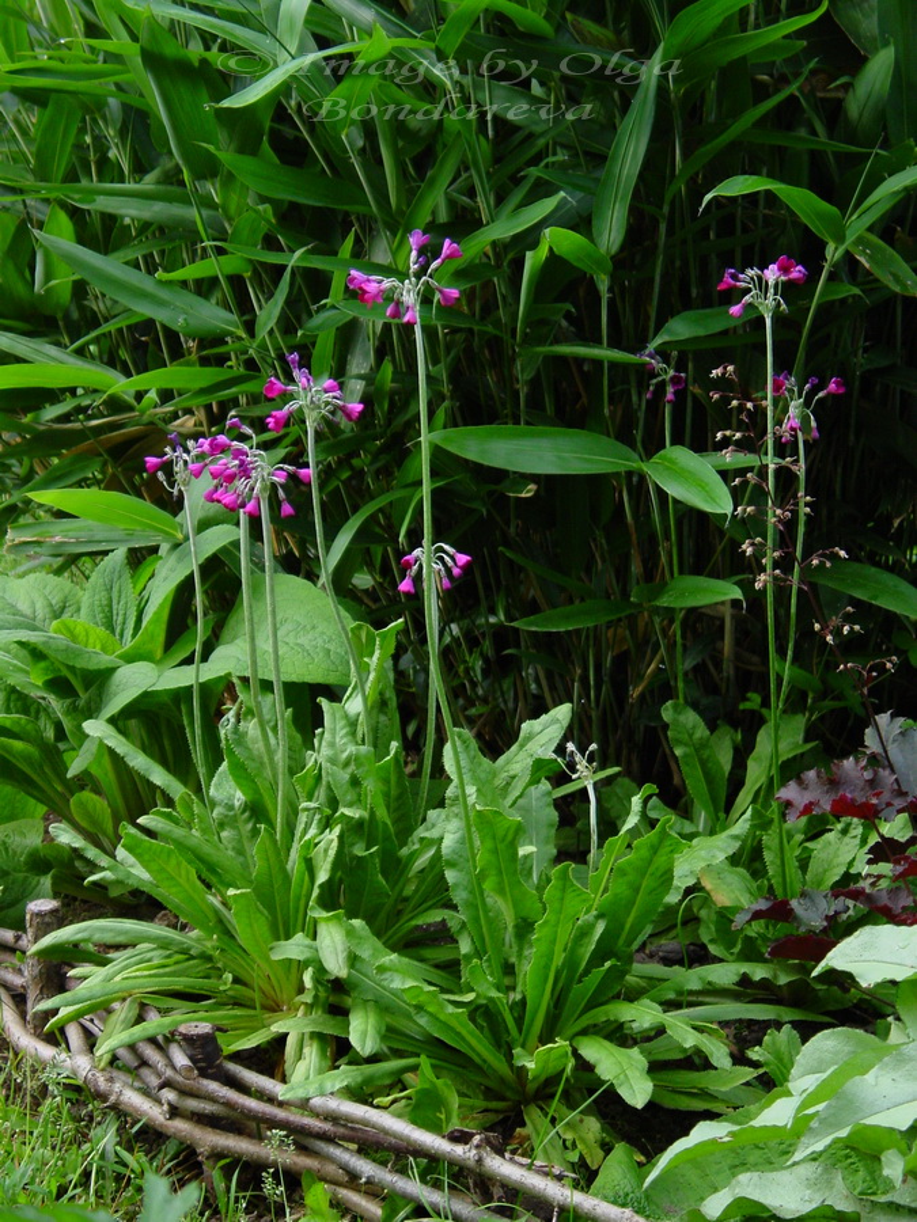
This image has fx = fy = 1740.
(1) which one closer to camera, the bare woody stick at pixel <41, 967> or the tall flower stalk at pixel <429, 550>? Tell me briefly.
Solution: The tall flower stalk is closest.
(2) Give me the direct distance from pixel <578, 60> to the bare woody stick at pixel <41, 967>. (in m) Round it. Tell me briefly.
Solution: The distance is about 0.9 m.
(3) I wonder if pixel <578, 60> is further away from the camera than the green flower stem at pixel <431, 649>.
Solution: yes
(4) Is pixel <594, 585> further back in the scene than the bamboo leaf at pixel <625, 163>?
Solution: yes
